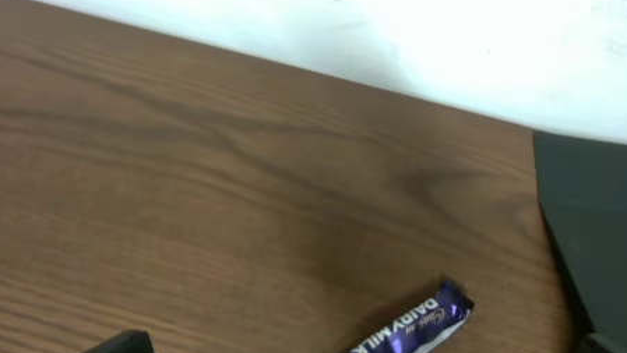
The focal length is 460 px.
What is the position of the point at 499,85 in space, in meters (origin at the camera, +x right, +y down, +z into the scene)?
(0.186, -0.091, 0.442)

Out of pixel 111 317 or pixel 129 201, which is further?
pixel 129 201

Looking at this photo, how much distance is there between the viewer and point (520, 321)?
345mm

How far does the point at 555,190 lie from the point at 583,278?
8.9cm

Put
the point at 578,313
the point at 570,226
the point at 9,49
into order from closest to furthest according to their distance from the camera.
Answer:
the point at 578,313, the point at 570,226, the point at 9,49

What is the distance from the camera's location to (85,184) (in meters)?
0.409

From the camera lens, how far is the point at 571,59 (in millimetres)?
394

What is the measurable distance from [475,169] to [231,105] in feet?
0.794

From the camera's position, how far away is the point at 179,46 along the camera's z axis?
0.490 metres

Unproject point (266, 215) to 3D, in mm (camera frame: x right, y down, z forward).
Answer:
(-40, 34, 394)

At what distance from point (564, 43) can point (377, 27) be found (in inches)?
6.68

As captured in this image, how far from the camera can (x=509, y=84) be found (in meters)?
0.437

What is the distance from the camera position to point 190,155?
423 mm

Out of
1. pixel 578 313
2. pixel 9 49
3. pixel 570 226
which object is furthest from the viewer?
pixel 9 49

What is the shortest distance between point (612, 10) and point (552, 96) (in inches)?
3.98

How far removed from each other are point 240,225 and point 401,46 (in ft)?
0.754

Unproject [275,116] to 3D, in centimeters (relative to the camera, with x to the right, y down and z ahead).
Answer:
(-3.5, -5.7, 44.5)

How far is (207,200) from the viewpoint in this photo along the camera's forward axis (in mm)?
401

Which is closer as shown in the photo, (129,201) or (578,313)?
(578,313)

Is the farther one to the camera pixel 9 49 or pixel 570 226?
pixel 9 49

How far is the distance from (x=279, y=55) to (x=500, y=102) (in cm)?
24.0

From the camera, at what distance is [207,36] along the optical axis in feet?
1.681

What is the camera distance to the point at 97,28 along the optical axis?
502mm
